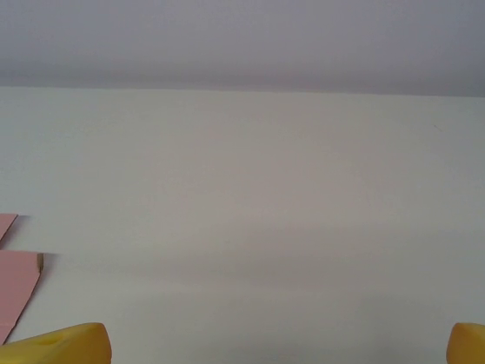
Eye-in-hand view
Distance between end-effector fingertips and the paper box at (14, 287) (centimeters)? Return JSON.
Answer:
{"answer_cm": 20.1}
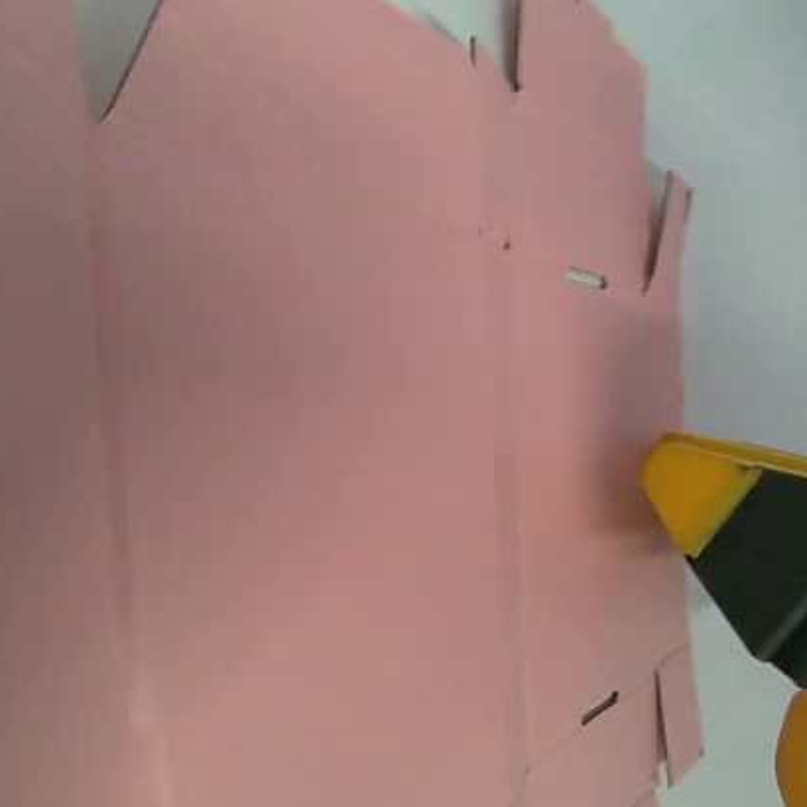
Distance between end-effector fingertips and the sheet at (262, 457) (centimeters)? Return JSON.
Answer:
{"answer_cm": 7.3}
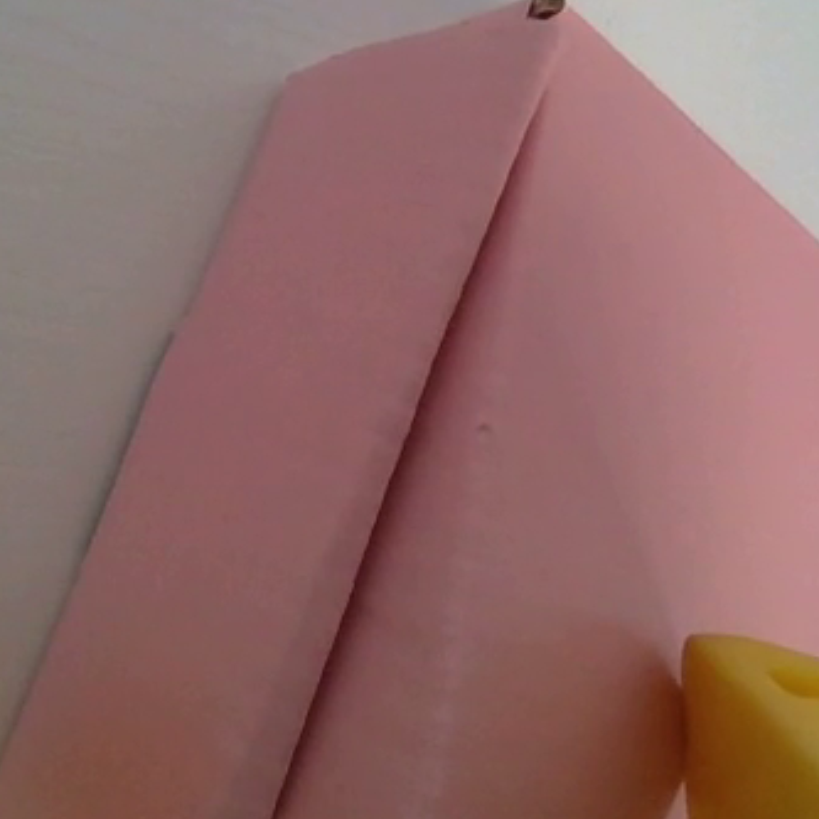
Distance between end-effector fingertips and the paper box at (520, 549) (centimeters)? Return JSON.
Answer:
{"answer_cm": 2.2}
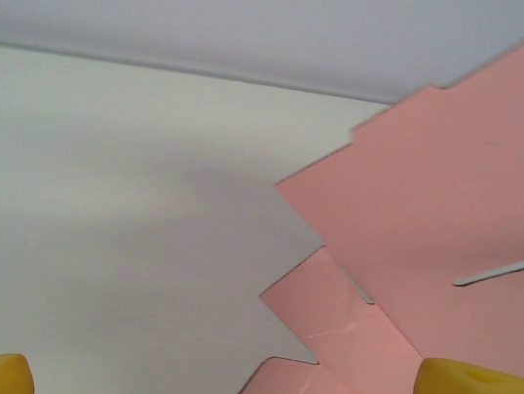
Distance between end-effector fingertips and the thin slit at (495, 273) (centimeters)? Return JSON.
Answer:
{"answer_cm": 13.6}
